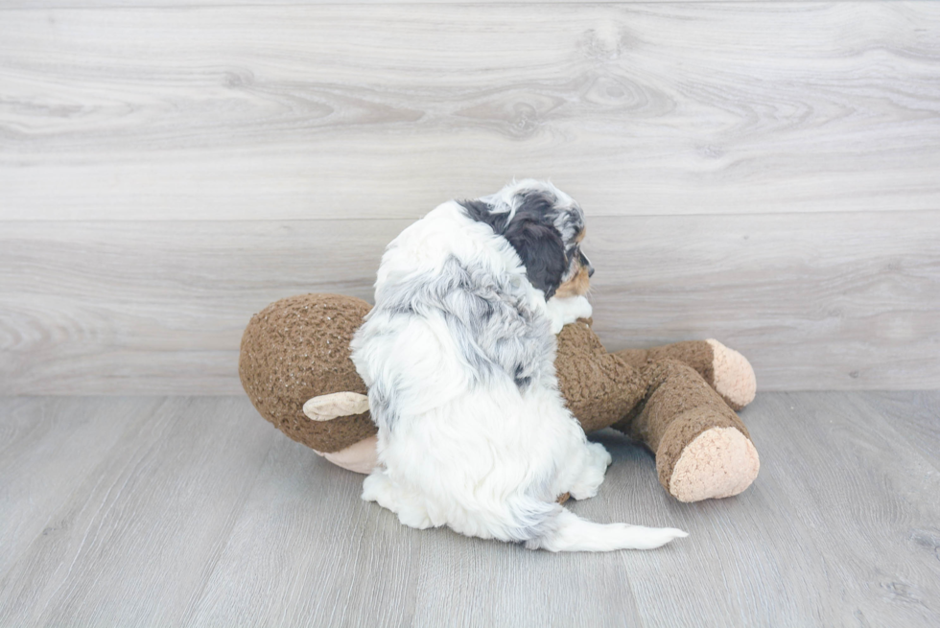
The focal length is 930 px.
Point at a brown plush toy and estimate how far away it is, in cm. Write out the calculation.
Pixel: (588, 383)
Edges: (239, 363), (738, 417)
Apparent size = √((738 - 239)² + (417 - 363)²) = 502 px
Physical size ≈ 39.7 cm
Depth = focal length × physical size / apparent size = 930 × 39.7 / 502 = 73.5 cm
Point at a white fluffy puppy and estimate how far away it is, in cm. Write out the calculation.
Pixel: (484, 376)
Edges: (464, 203), (505, 540)
Apparent size = √((505 - 464)² + (540 - 203)²) = 339 px
Physical size ≈ 24.5 cm
Depth = focal length × physical size / apparent size = 930 × 24.5 / 339 = 67.2 cm
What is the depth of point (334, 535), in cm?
70.8
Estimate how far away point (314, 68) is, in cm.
82.7
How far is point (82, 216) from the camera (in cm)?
87.6
